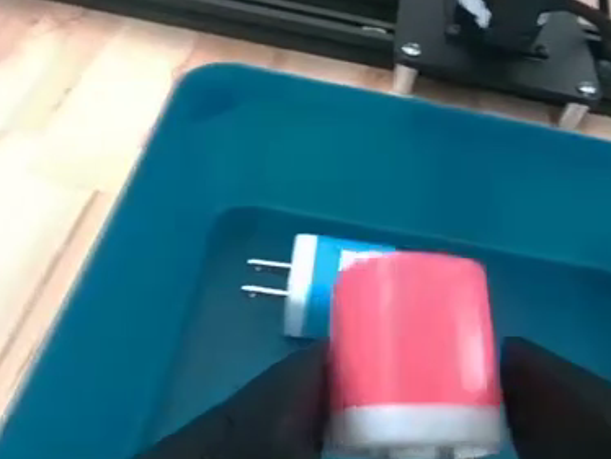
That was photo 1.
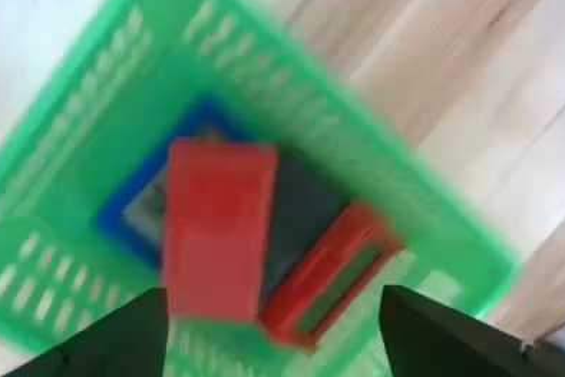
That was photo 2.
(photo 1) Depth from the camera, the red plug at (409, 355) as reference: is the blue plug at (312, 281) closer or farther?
Farther.
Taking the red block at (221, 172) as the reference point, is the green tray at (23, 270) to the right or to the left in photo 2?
Left.
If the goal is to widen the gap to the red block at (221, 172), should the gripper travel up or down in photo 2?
Down.
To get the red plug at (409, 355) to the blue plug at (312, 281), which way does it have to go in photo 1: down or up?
Up.
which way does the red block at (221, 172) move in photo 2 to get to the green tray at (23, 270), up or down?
Down.
